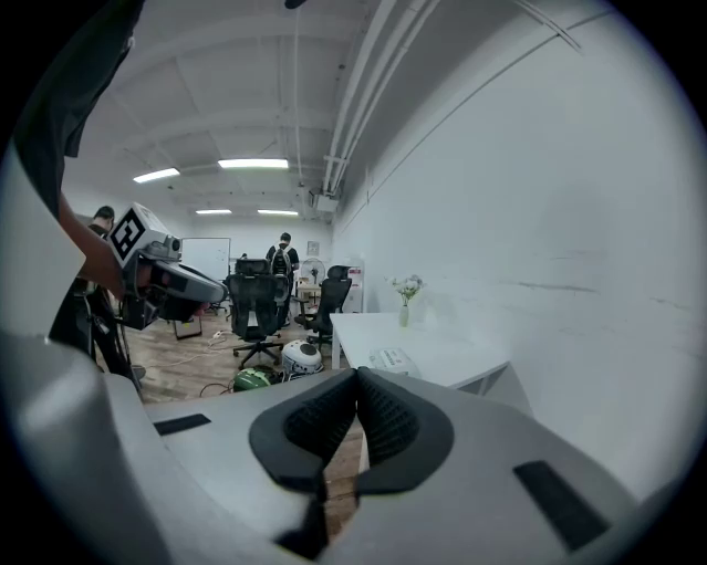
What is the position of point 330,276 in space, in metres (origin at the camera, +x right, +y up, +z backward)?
(-0.289, 0.068, -2.077)

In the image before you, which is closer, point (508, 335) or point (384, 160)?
point (508, 335)

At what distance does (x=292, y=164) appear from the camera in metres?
3.494

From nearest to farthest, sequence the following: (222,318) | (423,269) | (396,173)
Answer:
(423,269) → (396,173) → (222,318)

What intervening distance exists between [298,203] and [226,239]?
2.806 meters

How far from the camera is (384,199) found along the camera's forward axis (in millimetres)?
1971

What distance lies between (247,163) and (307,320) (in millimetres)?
3068

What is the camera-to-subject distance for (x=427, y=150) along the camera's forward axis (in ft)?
3.665

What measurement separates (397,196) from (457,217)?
3.038 ft

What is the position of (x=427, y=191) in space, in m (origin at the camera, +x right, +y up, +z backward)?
(0.578, 0.712, -1.166)

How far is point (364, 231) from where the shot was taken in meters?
2.675

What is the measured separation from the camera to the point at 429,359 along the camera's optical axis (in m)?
0.615

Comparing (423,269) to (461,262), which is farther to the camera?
(423,269)

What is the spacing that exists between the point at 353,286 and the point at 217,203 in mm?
5806

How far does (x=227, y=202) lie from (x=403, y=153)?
5969 mm

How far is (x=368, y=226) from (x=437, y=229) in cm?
154.7

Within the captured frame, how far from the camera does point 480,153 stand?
0.667 m

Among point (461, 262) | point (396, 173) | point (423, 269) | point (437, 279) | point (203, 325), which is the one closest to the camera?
point (461, 262)

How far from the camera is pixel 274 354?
2.106 m

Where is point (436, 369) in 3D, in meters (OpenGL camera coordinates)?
(0.306, -0.322, -0.541)

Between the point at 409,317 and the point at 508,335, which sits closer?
the point at 508,335

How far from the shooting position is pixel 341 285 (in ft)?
7.236

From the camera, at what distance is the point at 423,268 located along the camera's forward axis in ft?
3.978
